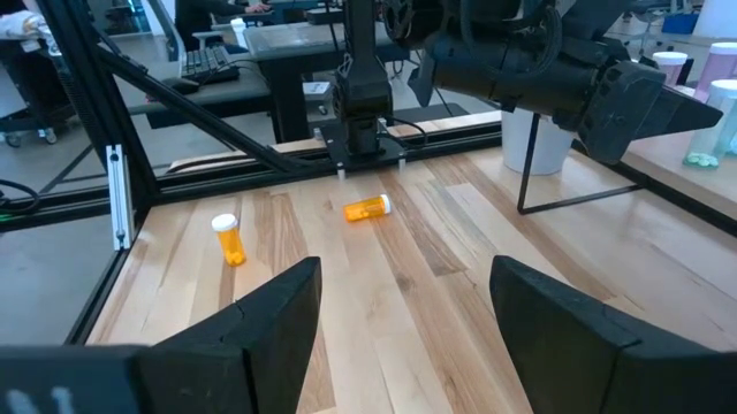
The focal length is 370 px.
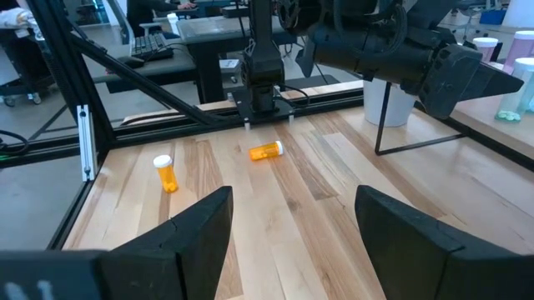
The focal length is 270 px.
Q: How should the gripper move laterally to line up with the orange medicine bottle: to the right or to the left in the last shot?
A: Left
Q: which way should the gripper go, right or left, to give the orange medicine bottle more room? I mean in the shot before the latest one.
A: Right
